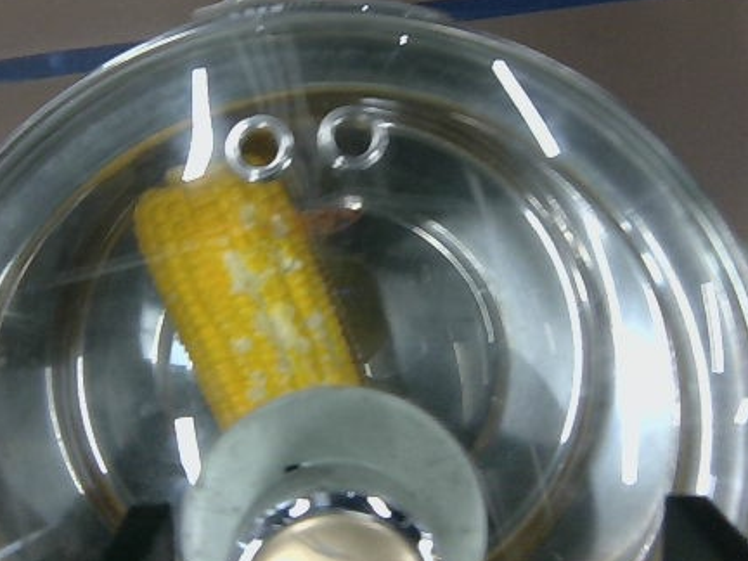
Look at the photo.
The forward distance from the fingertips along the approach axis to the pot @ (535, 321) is 13.3 cm.
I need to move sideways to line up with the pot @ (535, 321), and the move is 5.4 cm to the right.
